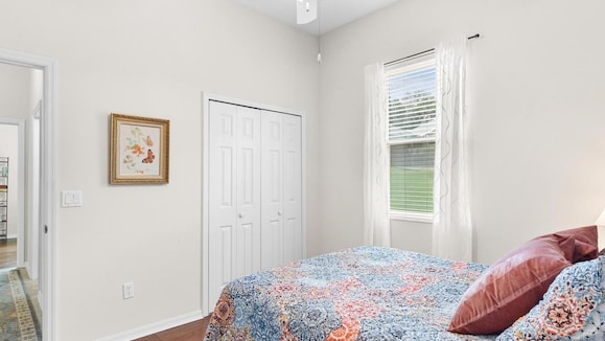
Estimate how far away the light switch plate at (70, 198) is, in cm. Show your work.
Opposite edges: (61, 198), (82, 198)
Real size ≈ 15.6 cm
Size in the image = 82 - 61 = 21 px
Focal length ≈ 330 px
Depth = focal length · real size / size in the image = 330 · 15.6 / 21 = 245.1 cm
